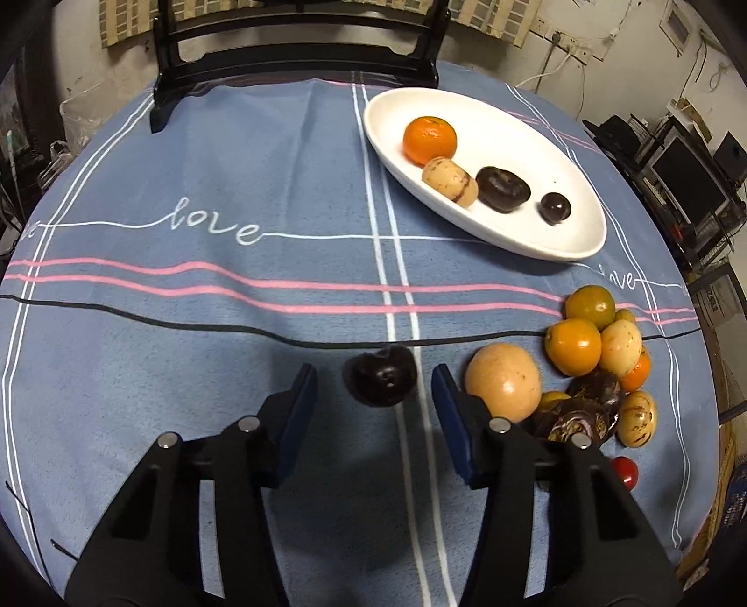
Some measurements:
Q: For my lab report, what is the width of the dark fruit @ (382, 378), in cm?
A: 3.5 cm
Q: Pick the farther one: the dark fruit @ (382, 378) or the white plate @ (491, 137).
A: The white plate
